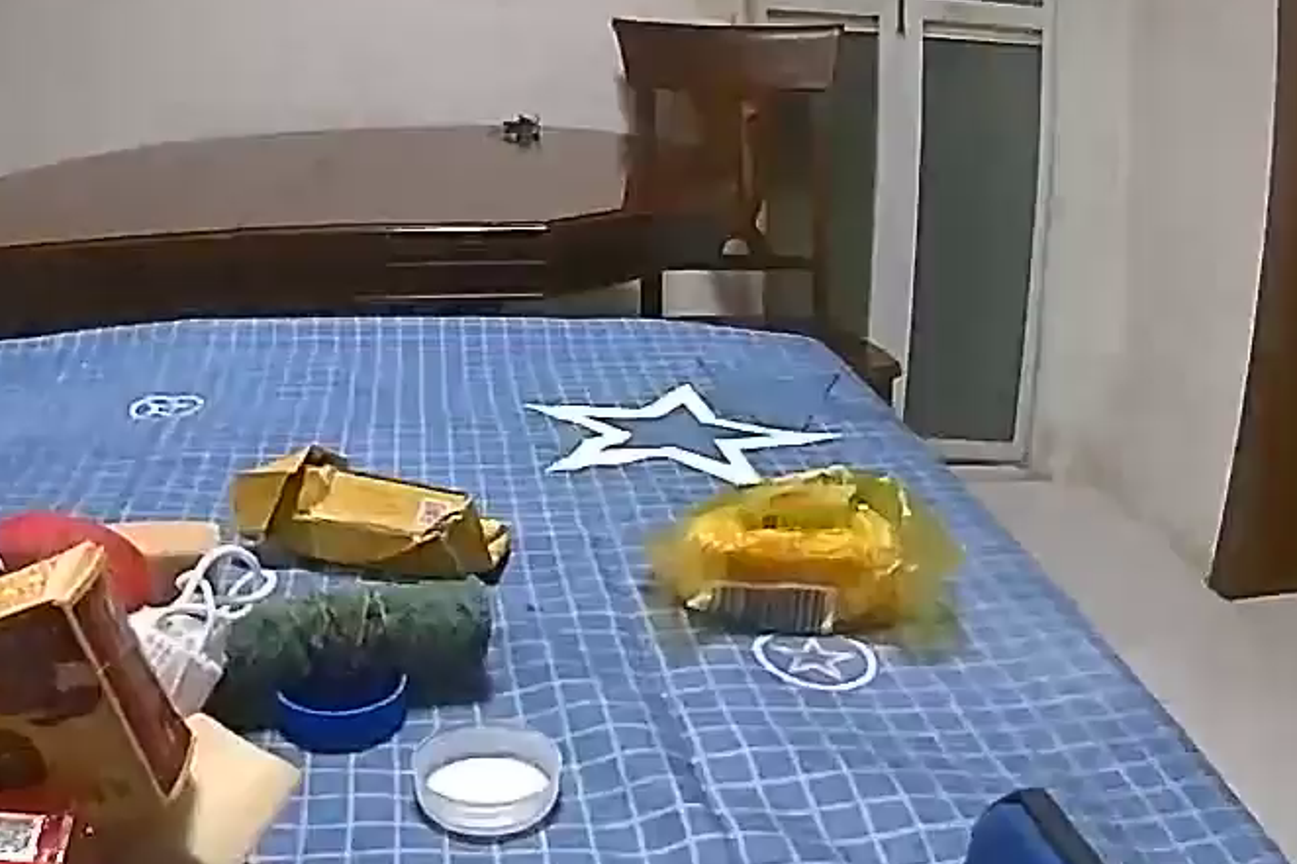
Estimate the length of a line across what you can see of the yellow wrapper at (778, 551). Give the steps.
True span ≈ 10.8 cm
Endpoints: (653, 551), (959, 551)
Apparent span = 959 − 653 = 306 px
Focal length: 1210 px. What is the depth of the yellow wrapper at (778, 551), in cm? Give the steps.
Depth = focal length × true span / apparent span = 1210 × 10.8 / 306 = 42.7 cm
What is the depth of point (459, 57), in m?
2.157
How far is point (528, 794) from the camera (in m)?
0.326
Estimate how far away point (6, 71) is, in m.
2.160
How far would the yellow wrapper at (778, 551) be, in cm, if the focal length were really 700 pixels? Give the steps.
Depth = focal length × true span / apparent span = 700 × 10.8 / 306 = 24.7 cm
